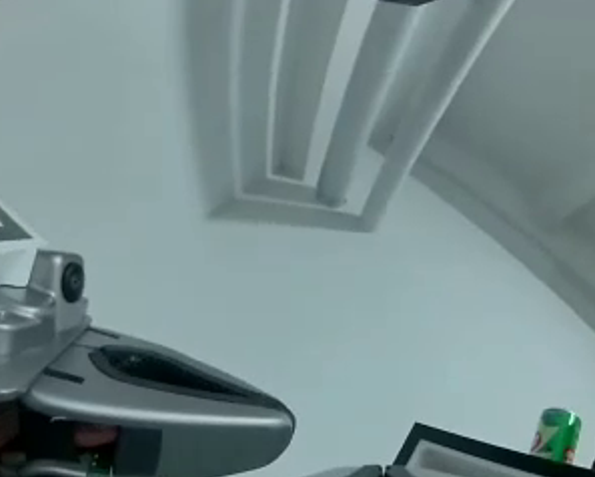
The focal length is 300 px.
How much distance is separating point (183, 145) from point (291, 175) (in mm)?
505

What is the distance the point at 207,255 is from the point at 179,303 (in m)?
0.205

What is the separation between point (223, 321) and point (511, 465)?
897 mm

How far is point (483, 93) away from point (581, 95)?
0.597 m

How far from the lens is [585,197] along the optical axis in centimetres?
147.4

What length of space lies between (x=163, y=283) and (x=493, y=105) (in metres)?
2.035

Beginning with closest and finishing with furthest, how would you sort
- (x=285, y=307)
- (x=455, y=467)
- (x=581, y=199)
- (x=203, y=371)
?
(x=203, y=371)
(x=455, y=467)
(x=285, y=307)
(x=581, y=199)

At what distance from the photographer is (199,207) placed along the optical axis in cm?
124.5

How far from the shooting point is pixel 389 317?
1033 mm

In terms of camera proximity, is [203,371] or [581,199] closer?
[203,371]

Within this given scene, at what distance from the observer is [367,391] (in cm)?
86.1

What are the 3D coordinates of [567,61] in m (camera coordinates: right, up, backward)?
(1.371, 1.118, -1.224)

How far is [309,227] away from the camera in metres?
1.258

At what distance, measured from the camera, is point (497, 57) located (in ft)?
4.940

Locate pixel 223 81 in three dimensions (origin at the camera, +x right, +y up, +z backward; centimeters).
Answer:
(-25.1, 50.7, -100.3)

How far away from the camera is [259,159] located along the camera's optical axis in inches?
52.18

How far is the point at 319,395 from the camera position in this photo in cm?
84.5

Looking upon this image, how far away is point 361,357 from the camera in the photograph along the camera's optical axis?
0.930m

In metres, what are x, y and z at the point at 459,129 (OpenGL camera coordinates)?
(1.056, 0.808, -1.911)

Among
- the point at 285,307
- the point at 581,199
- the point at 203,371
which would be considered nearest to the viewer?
the point at 203,371

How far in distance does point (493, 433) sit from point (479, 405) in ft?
0.418

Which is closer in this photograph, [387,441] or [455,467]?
[455,467]

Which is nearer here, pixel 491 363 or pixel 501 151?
pixel 491 363
